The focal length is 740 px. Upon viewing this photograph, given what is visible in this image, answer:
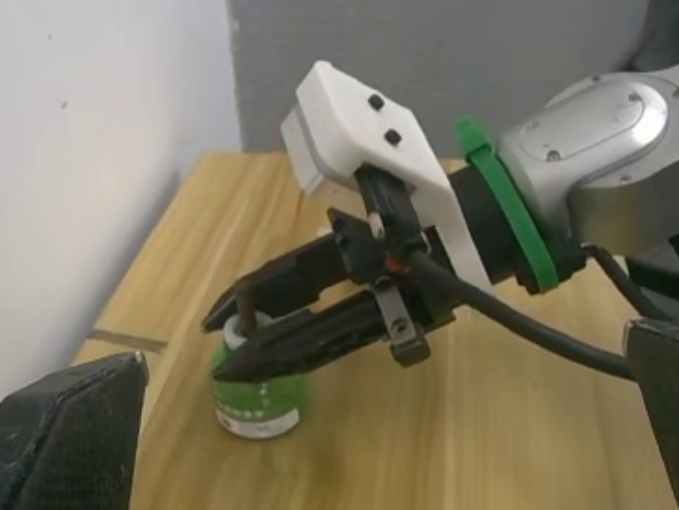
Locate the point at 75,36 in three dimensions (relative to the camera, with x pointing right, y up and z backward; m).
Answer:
(-0.141, 0.116, -0.398)

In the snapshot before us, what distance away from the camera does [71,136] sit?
1.306 ft

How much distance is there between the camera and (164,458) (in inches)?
12.46

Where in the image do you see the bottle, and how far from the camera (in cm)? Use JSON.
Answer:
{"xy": [253, 402], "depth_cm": 31.6}

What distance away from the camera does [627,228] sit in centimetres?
27.2

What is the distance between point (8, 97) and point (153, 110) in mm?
184

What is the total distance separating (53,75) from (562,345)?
0.924ft

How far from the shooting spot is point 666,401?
0.311ft

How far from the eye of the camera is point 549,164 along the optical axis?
268 millimetres

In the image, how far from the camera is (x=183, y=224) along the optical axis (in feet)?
1.608

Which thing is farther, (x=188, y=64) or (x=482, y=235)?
(x=188, y=64)

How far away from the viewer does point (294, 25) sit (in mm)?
711

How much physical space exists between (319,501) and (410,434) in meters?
0.054

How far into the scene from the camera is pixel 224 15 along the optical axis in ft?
2.236

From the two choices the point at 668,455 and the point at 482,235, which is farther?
the point at 482,235

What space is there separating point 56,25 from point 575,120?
0.860 feet

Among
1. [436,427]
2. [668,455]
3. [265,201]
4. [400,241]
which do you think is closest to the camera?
[668,455]

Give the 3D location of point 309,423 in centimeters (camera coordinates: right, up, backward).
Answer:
(-1.4, -7.7, -33.1)
